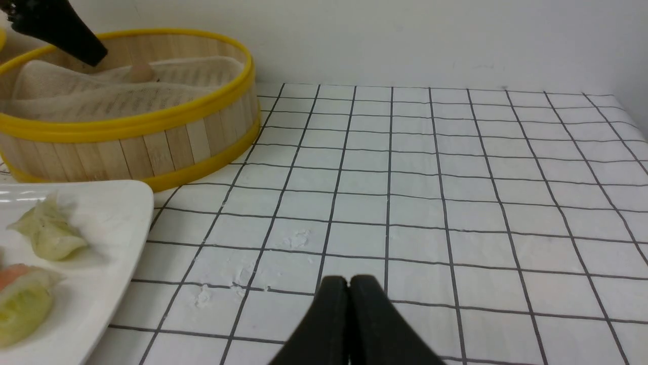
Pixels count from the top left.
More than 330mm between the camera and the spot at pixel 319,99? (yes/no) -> Yes
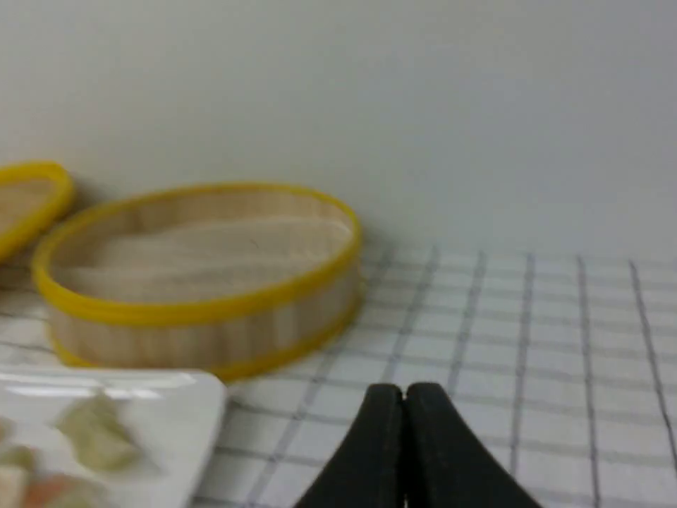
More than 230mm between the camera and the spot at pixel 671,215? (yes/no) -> Yes
